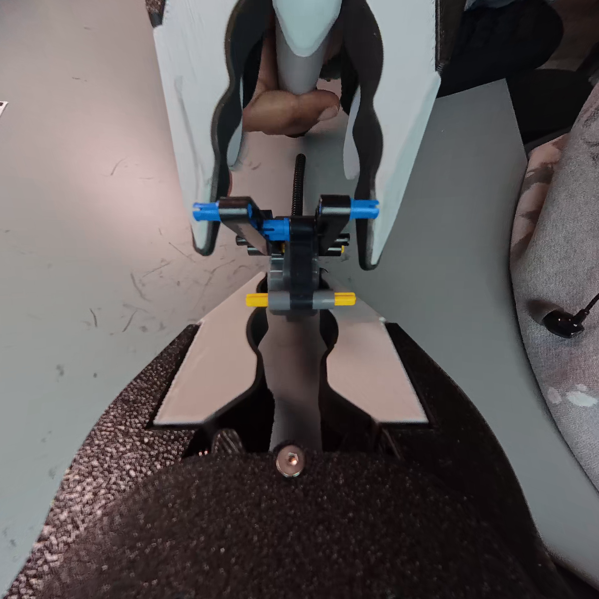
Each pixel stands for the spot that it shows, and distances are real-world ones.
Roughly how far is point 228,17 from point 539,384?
21.5 centimetres

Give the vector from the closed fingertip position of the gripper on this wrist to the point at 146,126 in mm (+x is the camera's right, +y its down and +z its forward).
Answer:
(-131, -134, 63)

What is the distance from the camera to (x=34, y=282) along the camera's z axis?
0.176 meters

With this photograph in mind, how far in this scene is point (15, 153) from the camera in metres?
0.211

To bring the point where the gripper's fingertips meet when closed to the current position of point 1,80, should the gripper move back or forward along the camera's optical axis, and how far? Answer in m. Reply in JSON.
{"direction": "forward", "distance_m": 0.087}

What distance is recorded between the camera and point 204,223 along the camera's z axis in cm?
8.2

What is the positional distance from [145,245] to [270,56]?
13.9 centimetres

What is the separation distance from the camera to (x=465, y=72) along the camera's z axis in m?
0.202

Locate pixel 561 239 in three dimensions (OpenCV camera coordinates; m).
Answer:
(0.142, -0.033, 0.136)

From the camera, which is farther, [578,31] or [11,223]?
[578,31]

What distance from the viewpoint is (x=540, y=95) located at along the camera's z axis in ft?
0.851

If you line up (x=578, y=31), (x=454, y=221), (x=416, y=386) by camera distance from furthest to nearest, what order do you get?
(x=578, y=31) → (x=454, y=221) → (x=416, y=386)

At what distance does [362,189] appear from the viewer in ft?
0.286

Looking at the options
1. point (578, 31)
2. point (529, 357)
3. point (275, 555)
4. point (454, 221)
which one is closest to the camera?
point (275, 555)

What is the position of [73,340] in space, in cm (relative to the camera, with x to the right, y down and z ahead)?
(-14.6, 2.7, 16.2)

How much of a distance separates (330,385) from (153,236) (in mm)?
176

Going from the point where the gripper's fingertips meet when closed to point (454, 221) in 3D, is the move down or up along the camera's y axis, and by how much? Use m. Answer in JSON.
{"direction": "up", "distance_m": 0.040}

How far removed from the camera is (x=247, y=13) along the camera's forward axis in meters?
0.078

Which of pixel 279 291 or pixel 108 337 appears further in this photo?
pixel 108 337

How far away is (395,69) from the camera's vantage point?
7.9cm

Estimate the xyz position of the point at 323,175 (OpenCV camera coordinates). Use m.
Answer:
(0.019, -0.095, 0.194)

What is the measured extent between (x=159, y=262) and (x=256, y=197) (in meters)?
0.085

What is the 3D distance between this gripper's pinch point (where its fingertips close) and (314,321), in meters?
0.031

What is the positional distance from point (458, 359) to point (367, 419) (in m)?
0.116

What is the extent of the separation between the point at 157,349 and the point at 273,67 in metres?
0.171

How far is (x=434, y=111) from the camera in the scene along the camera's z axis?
208 mm

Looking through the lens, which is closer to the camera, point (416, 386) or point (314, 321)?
point (416, 386)
